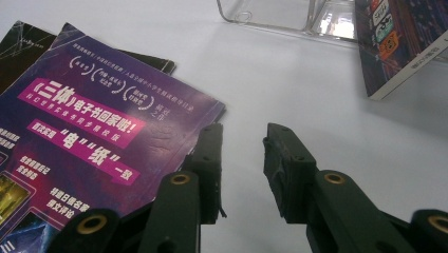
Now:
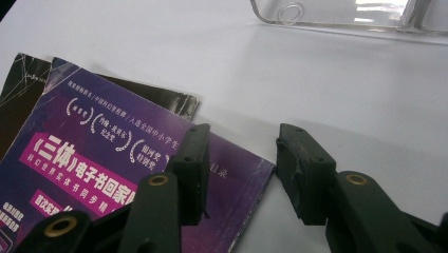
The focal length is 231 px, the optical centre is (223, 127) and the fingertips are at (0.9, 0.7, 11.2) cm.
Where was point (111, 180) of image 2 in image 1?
[105, 112]
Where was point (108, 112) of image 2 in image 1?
[107, 67]
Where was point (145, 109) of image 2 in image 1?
[138, 67]
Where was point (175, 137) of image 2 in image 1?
[159, 85]
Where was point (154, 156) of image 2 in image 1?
[143, 97]
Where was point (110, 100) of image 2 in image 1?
[110, 60]
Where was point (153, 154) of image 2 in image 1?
[142, 95]
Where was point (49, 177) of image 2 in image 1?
[47, 110]
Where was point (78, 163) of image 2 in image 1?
[77, 101]
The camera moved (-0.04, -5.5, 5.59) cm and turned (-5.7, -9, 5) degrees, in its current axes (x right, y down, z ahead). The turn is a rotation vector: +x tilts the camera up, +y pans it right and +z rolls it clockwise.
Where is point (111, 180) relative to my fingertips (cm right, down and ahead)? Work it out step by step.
Same point in image 1: (105, 112)
Lens distortion: small
Corrected for the turn = (105, 112) rotated by (5.7, 9, -5) degrees = (145, 99)
Disparity in y = 99 − 180 = -81 px
Pixels from centre = 99 − 127 = -28 px
Depth = (focal length × move down − pixels from centre × move ahead) ÷ disparity = (231 × (-5.5) − (-28) × 5.59) ÷ (-81) = (-1270.5 − (-156.52)) ÷ (-81) = -1113.98 ÷ (-81) = 13.8 cm
Right of the camera = (x − centre x) × depth ÷ focal length = (111 − 223) × 13.8 ÷ 231 = -6.7 cm
Down from the camera = (y − centre y) × depth ÷ focal length = (180 − 127) × 13.8 ÷ 231 = 3.2 cm
From the fingertips = (right, down, depth) − fingertips = (-6.7, 3.2, 13.8) − (0.9, 0.7, 11.2) = (-7.6, 2.5, 2.6) cm
Between the fingers? no
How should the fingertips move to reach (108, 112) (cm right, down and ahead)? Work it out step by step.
Same point in image 1: (107, 67)
Lens distortion: small
Corrected for the turn = (107, 67) rotated by (5.7, 9, -5) degrees = (141, 55)
Disparity in y = 55 − 112 = -57 px
Pixels from centre = 55 − 127 = -72 px
Depth = (focal length × move down − pixels from centre × move ahead) ÷ disparity = (231 × (-5.5) − (-72) × 5.59) ÷ (-57) = (-1270.5 − (-402.48)) ÷ (-57) = -868.02 ÷ (-57) = 15.2 cm
Right of the camera = (x − centre x) × depth ÷ focal length = (108 − 223) × 15.2 ÷ 231 = -7.6 cm
Down from the camera = (y − centre y) × depth ÷ focal length = (112 − 127) × 15.2 ÷ 231 = -1.0 cm
From the fingertips = (right, down, depth) − fingertips = (-7.6, -1.0, 15.2) − (0.9, 0.7, 11.2) = (-8.5, -1.7, 4.0) cm
Between the fingers? no
